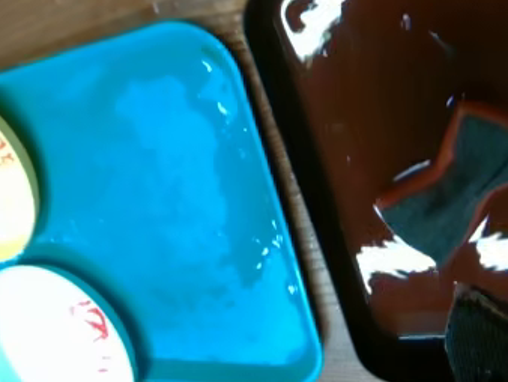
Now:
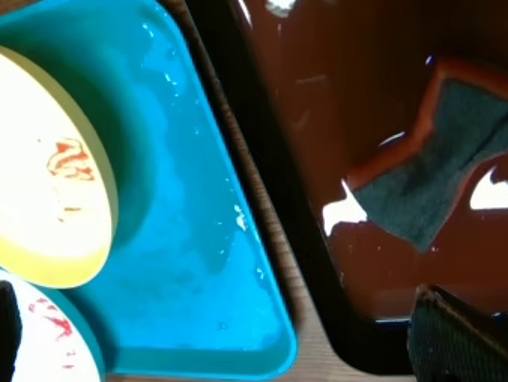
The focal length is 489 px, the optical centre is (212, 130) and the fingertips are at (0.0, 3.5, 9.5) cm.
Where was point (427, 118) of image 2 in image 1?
[449, 149]
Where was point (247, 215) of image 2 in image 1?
[283, 233]
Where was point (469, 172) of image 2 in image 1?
[485, 197]
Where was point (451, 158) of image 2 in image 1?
[469, 184]
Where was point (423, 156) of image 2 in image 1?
[444, 182]
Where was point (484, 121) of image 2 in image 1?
[497, 153]
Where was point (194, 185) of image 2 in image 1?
[236, 203]
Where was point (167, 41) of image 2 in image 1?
[224, 75]
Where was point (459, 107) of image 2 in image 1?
[475, 140]
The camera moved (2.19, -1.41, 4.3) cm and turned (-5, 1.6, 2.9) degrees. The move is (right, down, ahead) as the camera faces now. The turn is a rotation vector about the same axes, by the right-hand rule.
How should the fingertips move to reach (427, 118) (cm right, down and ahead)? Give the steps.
Match in image 1: (449, 149)
Lens distortion: small
With the camera's turn undone = (449, 149) rotated by (5, -1.6, -2.9) degrees = (432, 95)
Parallax in y = 95 − 118 = -23 px
Pixels from centre = 95 − 130 = -35 px
Depth = (focal length × move down − pixels from centre × move ahead) ÷ parallax = (489 × (-1.41) − (-35) × 4.3) ÷ (-23) = (-689.49 − (-150.5)) ÷ (-23) = -538.99 ÷ (-23) = 23.4 cm
Right of the camera = (x − centre x) × depth ÷ focal length = (427 − 212) × 23.4 ÷ 489 = 10.3 cm
Down from the camera = (y − centre y) × depth ÷ focal length = (118 − 130) × 23.4 ÷ 489 = -0.6 cm
From the fingertips = (right, down, depth) − fingertips = (10.3, -0.6, 23.4) − (0.0, 3.5, 9.5) = (10.3, -4.1, 13.9) cm
Would closing now pinch that exact spot? no
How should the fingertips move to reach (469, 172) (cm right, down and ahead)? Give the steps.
Match in image 1: (485, 197)
Lens distortion: small
With the camera's turn undone = (485, 197) rotated by (5, -1.6, -2.9) degrees = (467, 140)
Parallax in y = 140 − 172 = -32 px
Pixels from centre = 140 − 130 = 10 px
Depth = (focal length × move down − pixels from centre × move ahead) ÷ parallax = (489 × (-1.41) − 10 × 4.3) ÷ (-32) = (-689.49 − 43) ÷ (-32) = -732.49 ÷ (-32) = 22.9 cm
Right of the camera ≈ 12.2 cm
Down from the camera ≈ 2.0 cm
From the fingertips = (right, down, depth) − fingertips = (12.2, 2.0, 22.9) − (0.0, 3.5, 9.5) = (12.2, -1.5, 13.4) cm
Would closing now pinch that exact spot? no
